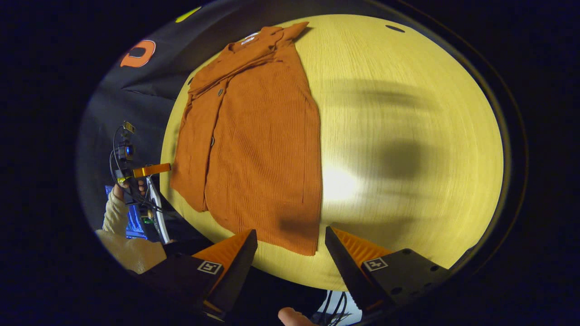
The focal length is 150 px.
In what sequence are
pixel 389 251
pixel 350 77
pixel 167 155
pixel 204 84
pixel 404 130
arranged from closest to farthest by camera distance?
1. pixel 389 251
2. pixel 404 130
3. pixel 350 77
4. pixel 204 84
5. pixel 167 155

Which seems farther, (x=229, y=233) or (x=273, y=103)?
(x=229, y=233)

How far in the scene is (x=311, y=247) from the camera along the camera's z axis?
15.1cm

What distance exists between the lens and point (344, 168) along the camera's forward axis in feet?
0.49

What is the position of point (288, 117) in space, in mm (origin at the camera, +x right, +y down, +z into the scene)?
(-3, -74, 182)

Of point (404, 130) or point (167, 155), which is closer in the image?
point (404, 130)

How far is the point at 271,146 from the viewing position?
19.2 centimetres

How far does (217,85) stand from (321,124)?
30.6cm

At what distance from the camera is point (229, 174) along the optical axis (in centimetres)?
22.5

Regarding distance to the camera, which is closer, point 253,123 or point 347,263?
point 347,263

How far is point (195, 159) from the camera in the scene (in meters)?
0.29

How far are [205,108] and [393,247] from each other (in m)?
0.46

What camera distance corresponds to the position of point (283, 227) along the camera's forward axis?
171mm

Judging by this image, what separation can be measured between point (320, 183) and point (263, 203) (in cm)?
8.6

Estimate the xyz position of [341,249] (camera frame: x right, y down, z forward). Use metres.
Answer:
(0.040, 0.073, 0.091)

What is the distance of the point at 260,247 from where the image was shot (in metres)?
0.19

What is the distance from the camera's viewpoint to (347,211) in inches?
5.67

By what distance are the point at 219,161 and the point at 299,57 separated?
263 mm

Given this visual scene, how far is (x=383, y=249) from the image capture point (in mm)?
77

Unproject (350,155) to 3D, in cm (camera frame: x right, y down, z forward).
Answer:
(6.5, -1.3, 14.9)

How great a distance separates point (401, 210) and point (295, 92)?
0.699 feet

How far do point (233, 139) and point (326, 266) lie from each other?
26.2 centimetres

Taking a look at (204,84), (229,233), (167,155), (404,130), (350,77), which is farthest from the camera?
(167,155)
